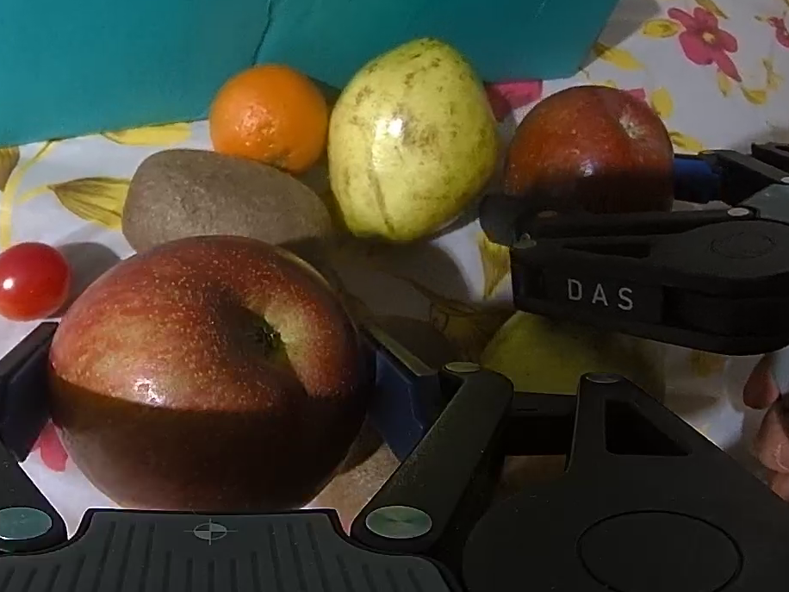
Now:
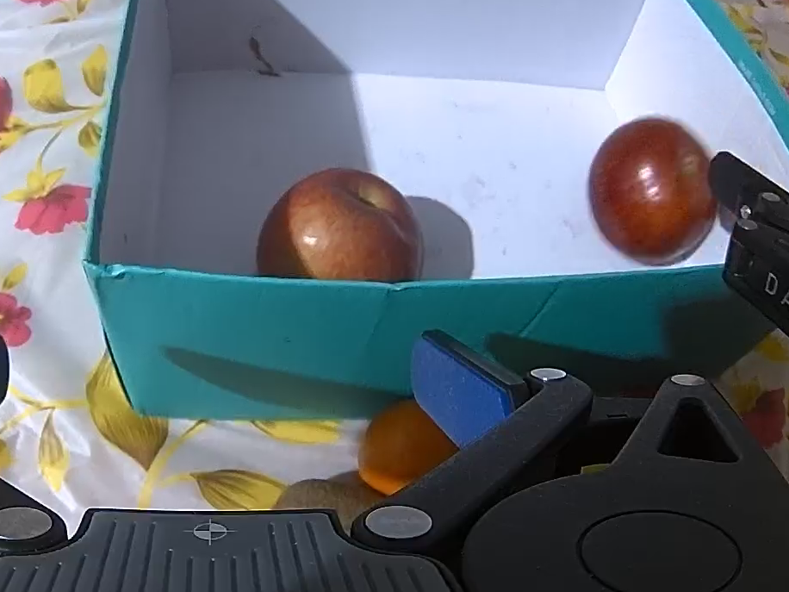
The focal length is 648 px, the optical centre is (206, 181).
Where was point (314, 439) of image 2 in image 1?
[166, 140]
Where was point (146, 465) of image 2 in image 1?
[1, 185]
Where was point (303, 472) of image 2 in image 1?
hidden
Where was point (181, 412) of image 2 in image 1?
[30, 130]
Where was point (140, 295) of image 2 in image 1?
out of view
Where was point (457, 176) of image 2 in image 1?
out of view
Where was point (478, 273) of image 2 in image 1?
out of view
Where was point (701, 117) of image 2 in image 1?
out of view
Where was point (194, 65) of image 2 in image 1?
out of view
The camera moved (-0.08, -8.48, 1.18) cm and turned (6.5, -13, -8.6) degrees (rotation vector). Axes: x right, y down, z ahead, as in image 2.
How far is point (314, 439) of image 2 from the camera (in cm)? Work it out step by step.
Same point in image 1: (166, 140)
Lens distortion: too large to triangulate
Depth: about 23.2 cm
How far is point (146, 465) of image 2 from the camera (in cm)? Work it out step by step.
Same point in image 1: (1, 185)
Lens distortion: too large to triangulate
Depth: about 22.5 cm
